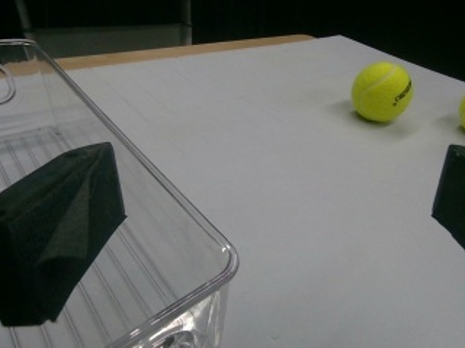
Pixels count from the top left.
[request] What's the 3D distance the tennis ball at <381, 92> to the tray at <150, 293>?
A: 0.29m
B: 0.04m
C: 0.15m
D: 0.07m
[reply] A
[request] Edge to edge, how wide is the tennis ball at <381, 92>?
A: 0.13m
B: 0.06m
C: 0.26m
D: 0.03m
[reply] B
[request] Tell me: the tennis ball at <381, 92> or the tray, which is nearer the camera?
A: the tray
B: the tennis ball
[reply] A
